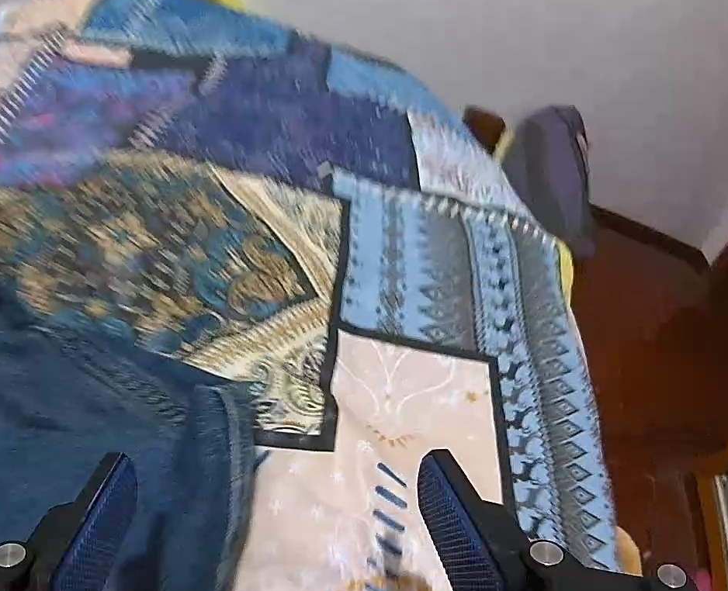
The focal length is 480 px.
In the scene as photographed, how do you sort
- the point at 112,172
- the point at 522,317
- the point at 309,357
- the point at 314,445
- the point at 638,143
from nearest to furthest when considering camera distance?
the point at 314,445 < the point at 309,357 < the point at 112,172 < the point at 522,317 < the point at 638,143

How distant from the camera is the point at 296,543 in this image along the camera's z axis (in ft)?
0.550

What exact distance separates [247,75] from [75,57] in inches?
8.11

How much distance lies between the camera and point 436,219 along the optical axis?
13.36 inches

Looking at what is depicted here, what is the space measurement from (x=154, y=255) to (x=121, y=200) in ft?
0.156

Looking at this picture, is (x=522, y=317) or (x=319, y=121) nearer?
(x=522, y=317)

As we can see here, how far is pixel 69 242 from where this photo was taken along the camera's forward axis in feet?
0.711

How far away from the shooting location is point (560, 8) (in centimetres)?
111.3

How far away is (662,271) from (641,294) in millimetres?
287

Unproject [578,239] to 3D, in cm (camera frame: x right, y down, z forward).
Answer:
(62.6, -16.7, 127.9)

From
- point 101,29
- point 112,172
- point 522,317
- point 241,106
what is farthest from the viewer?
point 101,29

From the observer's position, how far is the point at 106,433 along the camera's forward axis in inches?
6.43

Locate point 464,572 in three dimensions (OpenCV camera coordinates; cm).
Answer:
(2.3, 5.6, 8.5)

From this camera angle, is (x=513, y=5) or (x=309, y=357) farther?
(x=513, y=5)

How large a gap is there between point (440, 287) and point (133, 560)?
0.226 meters

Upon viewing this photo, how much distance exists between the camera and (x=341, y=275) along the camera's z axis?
0.899 ft

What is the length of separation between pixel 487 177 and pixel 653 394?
111.4cm

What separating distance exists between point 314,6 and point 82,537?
4.480 feet

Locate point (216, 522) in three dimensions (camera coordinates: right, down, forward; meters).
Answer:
(-0.052, 0.084, 0.155)

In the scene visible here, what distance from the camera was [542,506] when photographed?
21.0cm

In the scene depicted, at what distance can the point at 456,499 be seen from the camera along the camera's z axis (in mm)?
94

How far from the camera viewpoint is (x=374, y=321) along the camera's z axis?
26.2cm

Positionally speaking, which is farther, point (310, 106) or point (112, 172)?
point (310, 106)
